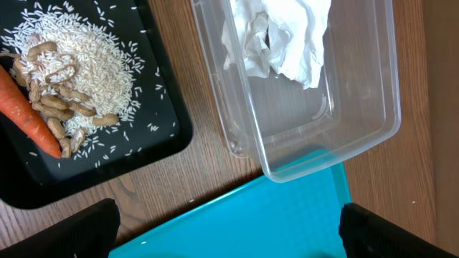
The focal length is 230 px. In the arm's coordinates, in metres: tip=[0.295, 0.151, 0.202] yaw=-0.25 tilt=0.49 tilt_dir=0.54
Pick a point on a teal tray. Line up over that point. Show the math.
Teal tray: at (273, 219)
Going straight down, the gripper lands at: (170, 137)
Gap right in the image ≈ 0.151 m
Gap up in the image ≈ -0.133 m
Image right, in the arm's axes = (cos(yaw), sin(yaw)) = (cos(-0.25), sin(-0.25)) = (0.969, -0.247)
Image up, in the arm's axes = (-sin(yaw), cos(yaw)) = (0.247, 0.969)
Move = gap right × image right + gap up × image up = 0.151 × (0.969, -0.247) + (-0.133) × (0.247, 0.969) = (0.113, -0.166) m
Target = tip + move = (0.295, 0.151) + (0.113, -0.166) = (0.408, -0.015) m
Distance to move = √(0.113² + (-0.166)²) = 0.201 m
Lined up already (within 0.02 m)? 0.201 ≥ 0.02, so no
